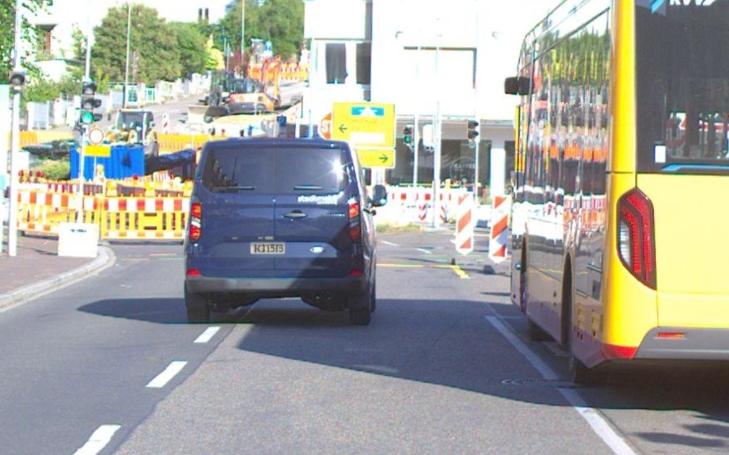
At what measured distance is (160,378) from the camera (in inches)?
844

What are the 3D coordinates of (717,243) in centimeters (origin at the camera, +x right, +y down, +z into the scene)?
(230, 10, 1833)

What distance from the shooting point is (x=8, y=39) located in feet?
203

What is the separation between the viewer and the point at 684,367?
741 inches

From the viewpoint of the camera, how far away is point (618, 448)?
16.6 meters

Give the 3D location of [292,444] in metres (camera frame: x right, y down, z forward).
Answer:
(-0.43, 1.27, 16.67)

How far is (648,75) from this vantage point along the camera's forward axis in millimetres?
18378

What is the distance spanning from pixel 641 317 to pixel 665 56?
1700 mm

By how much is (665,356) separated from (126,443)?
3.87m

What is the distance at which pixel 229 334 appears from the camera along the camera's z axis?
2779cm

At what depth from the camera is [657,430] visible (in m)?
18.1

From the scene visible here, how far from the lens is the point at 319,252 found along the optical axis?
94.8 feet

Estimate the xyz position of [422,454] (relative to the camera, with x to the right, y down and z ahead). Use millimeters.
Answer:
(338, 1305, 16301)

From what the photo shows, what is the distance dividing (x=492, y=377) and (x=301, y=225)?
7089 millimetres

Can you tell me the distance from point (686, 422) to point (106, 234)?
34.7 meters

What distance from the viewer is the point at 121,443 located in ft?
54.5
